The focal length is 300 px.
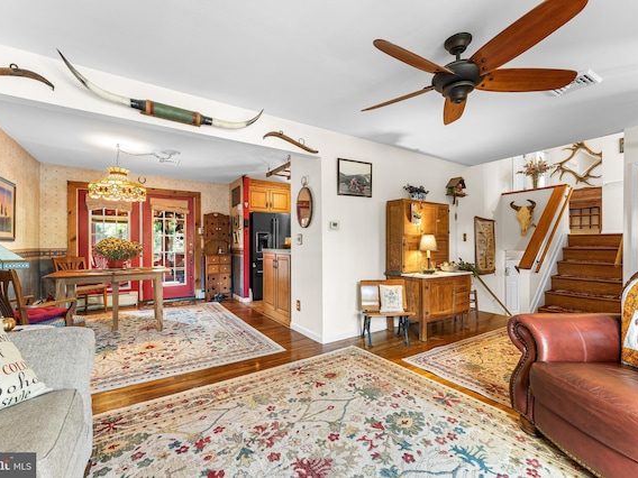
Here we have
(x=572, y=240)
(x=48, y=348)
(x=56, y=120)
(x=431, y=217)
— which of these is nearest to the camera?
(x=48, y=348)

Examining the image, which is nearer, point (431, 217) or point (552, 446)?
point (552, 446)

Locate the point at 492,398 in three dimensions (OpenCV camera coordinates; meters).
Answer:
(1.28, 1.18, 2.20)

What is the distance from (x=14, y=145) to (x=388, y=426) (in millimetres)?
5172

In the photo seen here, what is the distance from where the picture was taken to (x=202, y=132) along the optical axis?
8.67 feet

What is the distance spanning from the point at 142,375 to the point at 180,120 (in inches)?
87.2

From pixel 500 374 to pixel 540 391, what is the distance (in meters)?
1.04

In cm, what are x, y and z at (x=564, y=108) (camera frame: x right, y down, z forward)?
(238, -127, 288)

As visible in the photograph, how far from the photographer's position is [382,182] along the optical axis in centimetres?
395

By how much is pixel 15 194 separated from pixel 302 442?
14.7ft

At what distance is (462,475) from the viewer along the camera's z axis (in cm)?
148

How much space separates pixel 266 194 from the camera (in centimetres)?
586

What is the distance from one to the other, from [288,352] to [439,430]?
1.66 meters

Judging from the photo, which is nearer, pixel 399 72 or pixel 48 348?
pixel 48 348

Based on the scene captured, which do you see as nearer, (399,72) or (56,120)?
(399,72)

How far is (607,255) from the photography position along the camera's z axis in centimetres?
433

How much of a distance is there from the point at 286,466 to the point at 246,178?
4800mm

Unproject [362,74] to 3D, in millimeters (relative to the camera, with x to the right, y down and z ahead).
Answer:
(333, -1273, 2292)

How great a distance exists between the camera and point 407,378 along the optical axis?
251 cm

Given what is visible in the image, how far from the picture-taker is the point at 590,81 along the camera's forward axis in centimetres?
235

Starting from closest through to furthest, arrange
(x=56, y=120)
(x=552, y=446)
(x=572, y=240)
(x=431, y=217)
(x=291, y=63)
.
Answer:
(x=552, y=446) < (x=291, y=63) < (x=56, y=120) < (x=431, y=217) < (x=572, y=240)

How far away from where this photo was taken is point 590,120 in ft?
10.5

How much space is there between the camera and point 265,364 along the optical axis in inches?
111
